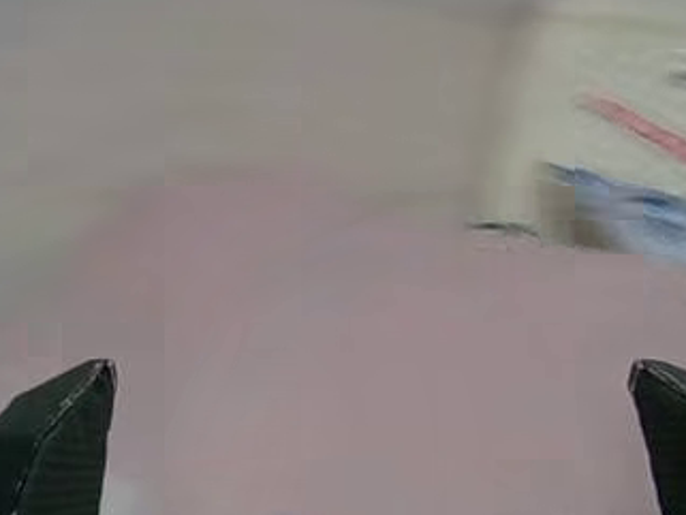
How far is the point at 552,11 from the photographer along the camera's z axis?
851 millimetres

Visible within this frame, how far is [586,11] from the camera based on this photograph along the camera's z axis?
85.2cm

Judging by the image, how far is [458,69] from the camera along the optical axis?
0.829 meters

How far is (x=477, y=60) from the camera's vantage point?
846mm

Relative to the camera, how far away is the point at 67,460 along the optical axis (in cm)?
9.1

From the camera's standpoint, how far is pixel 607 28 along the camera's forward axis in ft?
2.779

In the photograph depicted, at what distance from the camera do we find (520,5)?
2.963 feet

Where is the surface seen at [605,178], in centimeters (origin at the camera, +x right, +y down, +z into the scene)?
(20.4, -6.1, 68.5)

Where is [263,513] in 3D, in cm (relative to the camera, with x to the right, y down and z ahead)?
(-2.4, 7.7, 25.8)

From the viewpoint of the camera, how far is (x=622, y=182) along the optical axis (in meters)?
0.683

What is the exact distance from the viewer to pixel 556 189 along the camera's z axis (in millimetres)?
668

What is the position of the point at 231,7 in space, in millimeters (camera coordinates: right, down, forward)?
(-107, -240, 834)
